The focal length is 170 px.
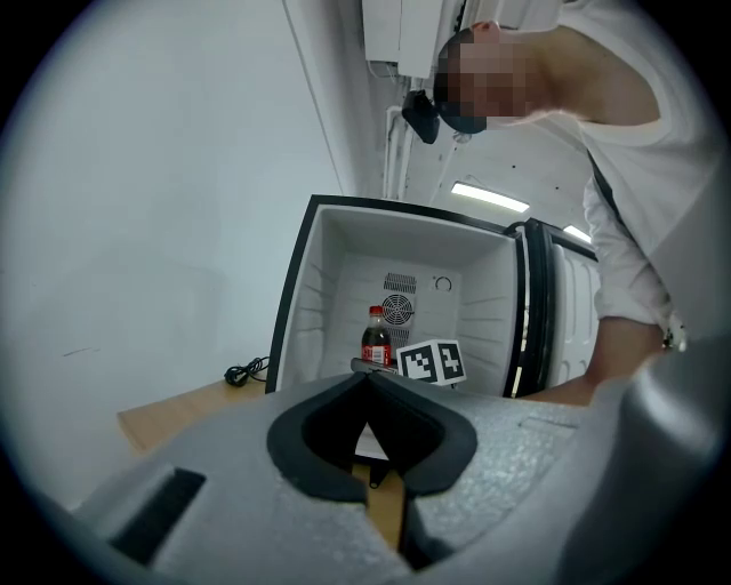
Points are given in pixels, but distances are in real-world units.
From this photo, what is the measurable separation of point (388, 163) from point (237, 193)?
1.845 metres

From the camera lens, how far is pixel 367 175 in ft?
7.790

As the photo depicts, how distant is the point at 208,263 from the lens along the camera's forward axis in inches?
17.05

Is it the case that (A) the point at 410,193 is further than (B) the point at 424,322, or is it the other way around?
(A) the point at 410,193

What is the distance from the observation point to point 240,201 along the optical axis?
1.660 feet

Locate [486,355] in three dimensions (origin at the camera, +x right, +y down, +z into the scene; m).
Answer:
(0.236, 0.128, 0.286)

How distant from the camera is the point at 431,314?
453 millimetres

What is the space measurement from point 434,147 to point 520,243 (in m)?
2.903

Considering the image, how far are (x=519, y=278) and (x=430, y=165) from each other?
3166 mm

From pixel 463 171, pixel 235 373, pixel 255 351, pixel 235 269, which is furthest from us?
pixel 463 171

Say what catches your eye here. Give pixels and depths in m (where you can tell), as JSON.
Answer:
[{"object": "black cable", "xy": [242, 371]}, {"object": "bottle", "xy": [376, 339], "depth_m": 0.339}, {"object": "open fridge", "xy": [457, 286], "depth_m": 0.456}]

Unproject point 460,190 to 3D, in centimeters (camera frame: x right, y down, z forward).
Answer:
(131.6, -138.6, 200.4)

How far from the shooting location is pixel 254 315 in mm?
703

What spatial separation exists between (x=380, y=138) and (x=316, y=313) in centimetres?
284.4

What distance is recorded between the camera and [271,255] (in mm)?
767

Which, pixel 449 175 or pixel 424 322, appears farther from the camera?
pixel 449 175

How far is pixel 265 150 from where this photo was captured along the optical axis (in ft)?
1.737

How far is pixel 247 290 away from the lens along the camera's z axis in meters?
0.639
